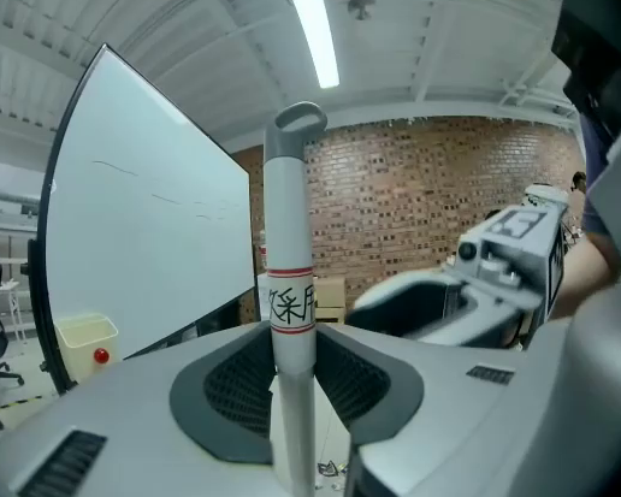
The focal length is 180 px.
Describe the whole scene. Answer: A gripper with dark pads grasps a pale handle that has a grey looped top and a label with red stripes and black characters. A large whiteboard stands on the left, with a brick wall behind and blurry robotic equipment on the right. A bright light hangs from the white ceiling.
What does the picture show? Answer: A robot gripper holds a white and grey cylindrical handle upright in a room with a whiteboard and a brick wall.
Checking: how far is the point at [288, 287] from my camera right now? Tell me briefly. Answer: Approximately 8.6 cm.
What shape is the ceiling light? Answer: It is a long, narrow strip.
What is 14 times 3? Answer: 14 times 3 is 42.
